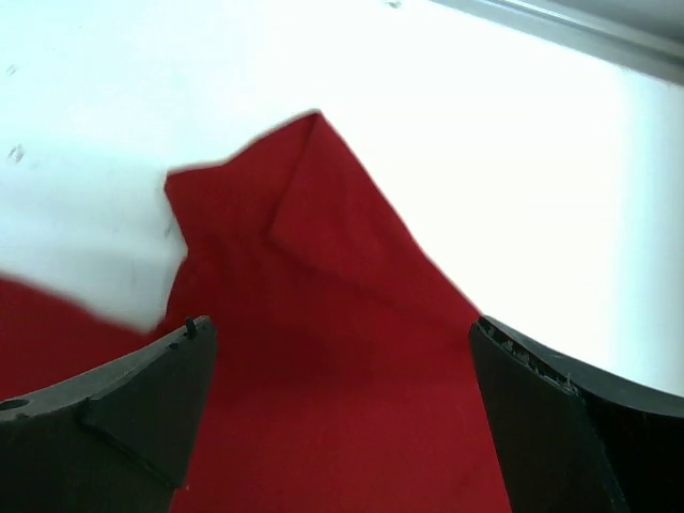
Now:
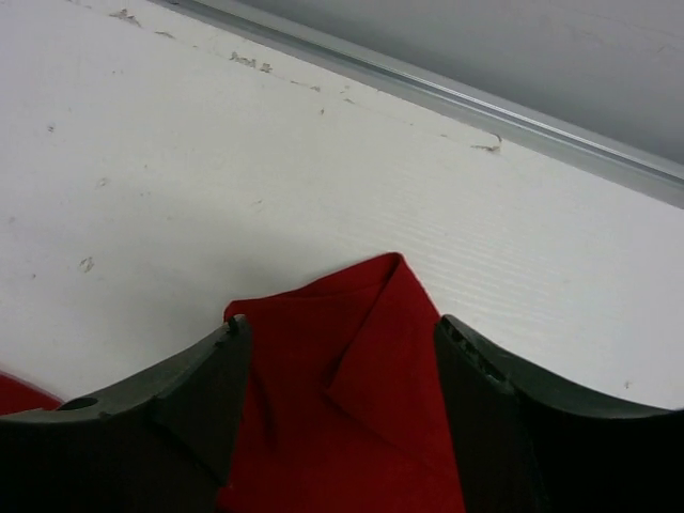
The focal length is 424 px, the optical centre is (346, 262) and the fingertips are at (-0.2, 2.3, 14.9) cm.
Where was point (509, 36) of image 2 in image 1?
out of view
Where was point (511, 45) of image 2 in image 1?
out of view
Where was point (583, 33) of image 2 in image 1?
out of view
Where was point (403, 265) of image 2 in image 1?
[321, 120]
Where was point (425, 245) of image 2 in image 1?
[333, 98]
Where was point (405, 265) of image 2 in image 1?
[323, 120]
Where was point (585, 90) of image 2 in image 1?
out of view
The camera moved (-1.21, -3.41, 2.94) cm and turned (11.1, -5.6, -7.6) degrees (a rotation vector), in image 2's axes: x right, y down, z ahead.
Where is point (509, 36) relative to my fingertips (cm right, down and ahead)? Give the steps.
Match in image 1: out of view, so can't triangulate
Depth by eye ≈ 24.2 cm
Right of the camera ≈ 9.4 cm
Down from the camera ≈ -13.1 cm
From the fingertips = (right, down, depth) - fingertips = (9.4, -13.1, 24.2) - (-0.2, 2.3, 14.9) = (9.6, -15.4, 9.3) cm
Would the fingertips close on that exact spot? no
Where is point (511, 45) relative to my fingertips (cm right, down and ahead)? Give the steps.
Match in image 1: out of view, so can't triangulate
Depth by eye ≈ 24.7 cm
Right of the camera ≈ 9.8 cm
Down from the camera ≈ -12.9 cm
From the fingertips = (right, down, depth) - fingertips = (9.8, -12.9, 24.7) - (-0.2, 2.3, 14.9) = (10.0, -15.2, 9.8) cm
Would the fingertips close on that exact spot? no
